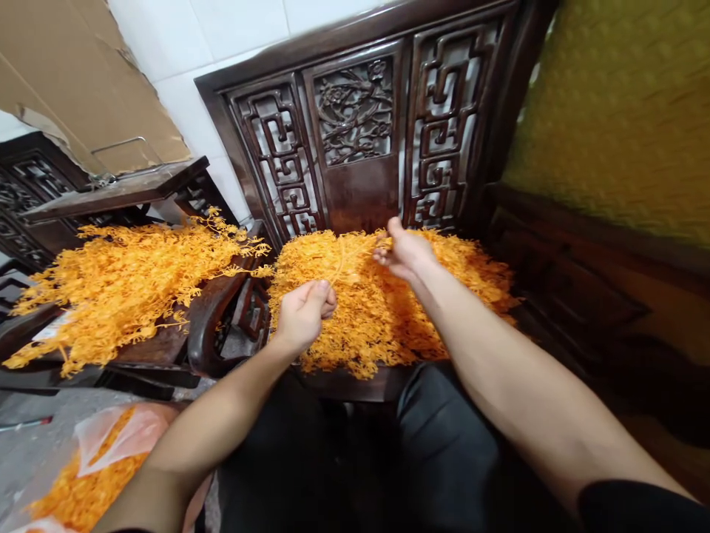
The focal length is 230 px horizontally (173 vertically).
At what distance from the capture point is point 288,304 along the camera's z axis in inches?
10.62

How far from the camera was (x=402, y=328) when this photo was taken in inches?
21.00

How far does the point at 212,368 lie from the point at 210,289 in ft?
0.544

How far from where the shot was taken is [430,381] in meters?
0.345

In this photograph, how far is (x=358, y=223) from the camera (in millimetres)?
665

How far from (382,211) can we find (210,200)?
445mm

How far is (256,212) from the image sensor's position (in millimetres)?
592

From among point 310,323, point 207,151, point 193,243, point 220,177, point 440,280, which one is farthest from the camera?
point 220,177

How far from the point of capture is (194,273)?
36.2 cm

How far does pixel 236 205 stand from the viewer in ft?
2.151

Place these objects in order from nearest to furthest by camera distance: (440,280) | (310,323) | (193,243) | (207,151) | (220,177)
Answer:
(310,323) → (440,280) → (193,243) → (207,151) → (220,177)

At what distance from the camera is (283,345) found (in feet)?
0.854

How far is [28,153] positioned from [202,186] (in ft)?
1.547

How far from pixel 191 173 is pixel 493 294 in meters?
0.672

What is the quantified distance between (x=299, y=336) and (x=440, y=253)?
0.409 meters

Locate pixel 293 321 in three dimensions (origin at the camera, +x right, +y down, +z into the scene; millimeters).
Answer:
(-69, 83, 258)

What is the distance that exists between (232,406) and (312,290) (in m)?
0.202

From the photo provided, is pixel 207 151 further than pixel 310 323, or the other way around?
pixel 207 151

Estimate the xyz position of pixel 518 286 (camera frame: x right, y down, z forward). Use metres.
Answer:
(0.331, 0.057, 0.629)

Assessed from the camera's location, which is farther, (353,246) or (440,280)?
(353,246)

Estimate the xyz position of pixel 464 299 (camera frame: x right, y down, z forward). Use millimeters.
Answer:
(127, 54, 341)

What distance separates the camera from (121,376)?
488 millimetres

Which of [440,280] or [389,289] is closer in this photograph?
[440,280]
